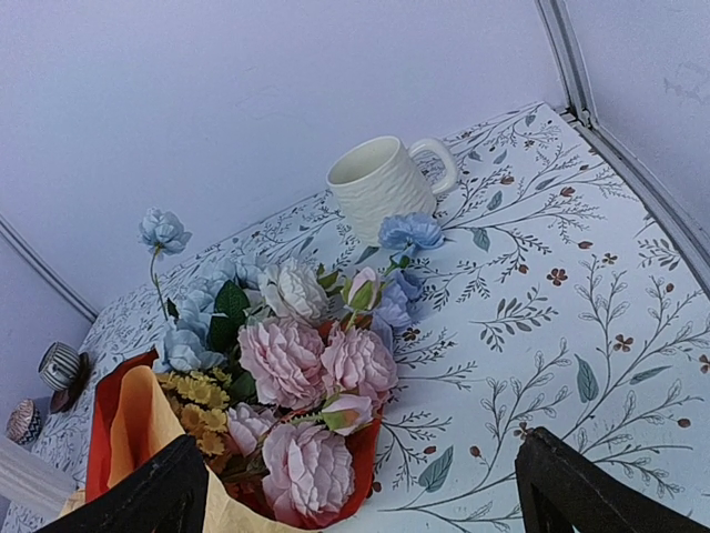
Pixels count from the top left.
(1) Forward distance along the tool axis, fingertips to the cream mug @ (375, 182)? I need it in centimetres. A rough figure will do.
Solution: 29 centimetres.
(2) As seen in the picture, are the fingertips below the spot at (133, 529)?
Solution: No.
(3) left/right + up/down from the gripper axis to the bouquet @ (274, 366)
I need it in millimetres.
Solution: Left: 57 millimetres; down: 82 millimetres.
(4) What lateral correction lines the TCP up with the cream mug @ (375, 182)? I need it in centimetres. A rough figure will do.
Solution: Right: 2 centimetres.
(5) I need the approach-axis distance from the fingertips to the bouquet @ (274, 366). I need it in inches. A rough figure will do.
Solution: 5 inches.
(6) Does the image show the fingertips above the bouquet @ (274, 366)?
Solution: No.
